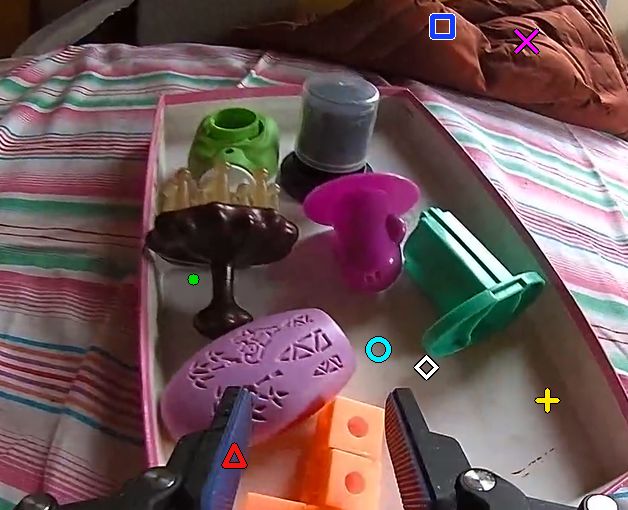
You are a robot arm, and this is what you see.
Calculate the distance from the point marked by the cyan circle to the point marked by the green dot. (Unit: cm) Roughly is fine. 9
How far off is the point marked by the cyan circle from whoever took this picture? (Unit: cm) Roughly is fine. 18
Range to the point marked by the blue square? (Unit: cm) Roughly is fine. 36
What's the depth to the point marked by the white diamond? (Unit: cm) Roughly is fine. 18
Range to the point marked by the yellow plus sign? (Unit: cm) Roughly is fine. 17
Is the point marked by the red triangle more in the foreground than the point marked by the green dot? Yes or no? yes
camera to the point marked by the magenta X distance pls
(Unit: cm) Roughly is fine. 41
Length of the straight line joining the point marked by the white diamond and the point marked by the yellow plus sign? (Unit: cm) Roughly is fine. 6
